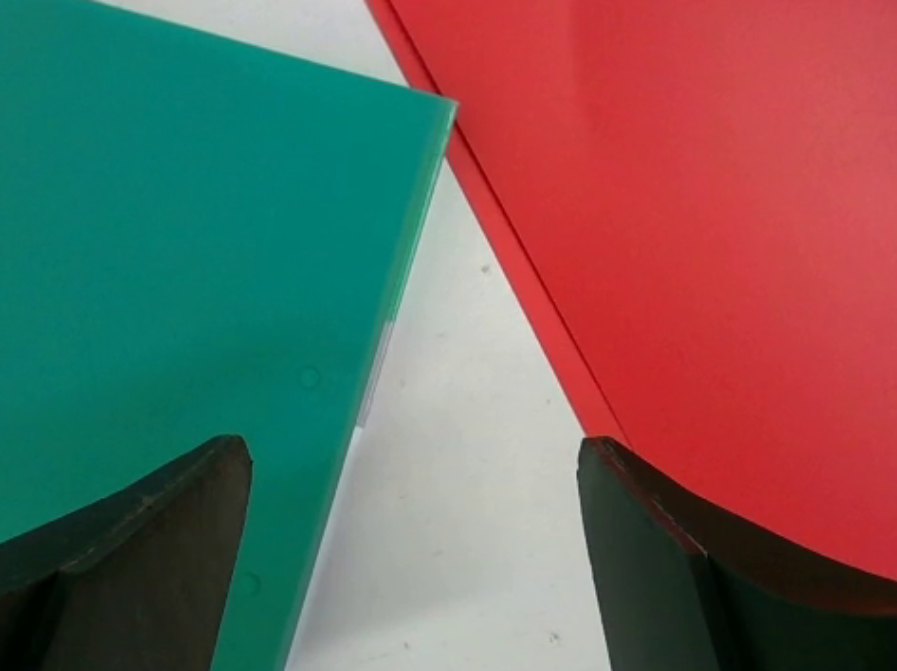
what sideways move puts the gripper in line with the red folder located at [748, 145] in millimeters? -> right 121
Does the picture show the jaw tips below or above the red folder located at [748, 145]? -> below
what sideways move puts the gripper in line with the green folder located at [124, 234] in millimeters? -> left 116
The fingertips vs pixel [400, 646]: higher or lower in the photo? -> higher
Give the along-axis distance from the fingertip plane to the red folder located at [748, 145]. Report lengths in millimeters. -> 157
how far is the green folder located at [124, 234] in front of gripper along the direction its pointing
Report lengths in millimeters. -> 141
